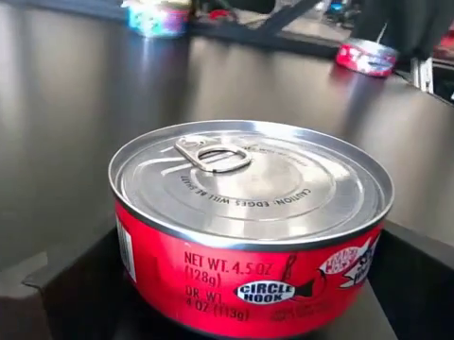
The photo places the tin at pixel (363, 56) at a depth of 44 centimetres.
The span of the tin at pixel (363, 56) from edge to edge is 4 centimetres.
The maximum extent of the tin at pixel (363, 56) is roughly 8 centimetres.
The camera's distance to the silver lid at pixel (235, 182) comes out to 9 centimetres.
